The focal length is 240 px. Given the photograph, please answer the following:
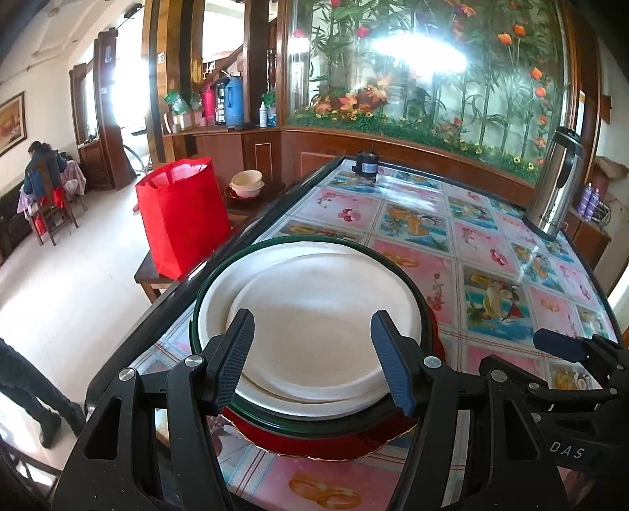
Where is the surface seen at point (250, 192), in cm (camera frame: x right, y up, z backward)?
(-26.8, 28.6, -100.9)

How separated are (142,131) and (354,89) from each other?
3.459 m

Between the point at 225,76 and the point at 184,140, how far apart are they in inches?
25.86

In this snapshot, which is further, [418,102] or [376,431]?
[418,102]

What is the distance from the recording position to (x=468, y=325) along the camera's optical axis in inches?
9.16

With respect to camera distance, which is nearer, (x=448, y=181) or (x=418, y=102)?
(x=448, y=181)

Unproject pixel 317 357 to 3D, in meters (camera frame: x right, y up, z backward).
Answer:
(0.004, -0.070, -0.161)

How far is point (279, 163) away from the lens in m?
1.462

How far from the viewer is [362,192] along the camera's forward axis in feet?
1.640

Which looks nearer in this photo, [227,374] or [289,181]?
[227,374]

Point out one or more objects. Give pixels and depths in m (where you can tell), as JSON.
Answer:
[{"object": "red bag", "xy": [181, 212], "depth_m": 0.525}, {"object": "steel thermos jug", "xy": [554, 185]}, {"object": "dark green-rimmed dish", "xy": [214, 275], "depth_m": 0.175}]

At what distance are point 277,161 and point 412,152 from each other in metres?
0.821

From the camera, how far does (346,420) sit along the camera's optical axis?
0.103 meters

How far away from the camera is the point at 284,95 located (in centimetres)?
120.4

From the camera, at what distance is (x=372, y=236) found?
36.6 centimetres

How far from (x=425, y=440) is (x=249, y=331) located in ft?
0.285

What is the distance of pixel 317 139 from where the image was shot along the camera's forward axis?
4.230ft

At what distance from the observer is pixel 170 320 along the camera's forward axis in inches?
8.88
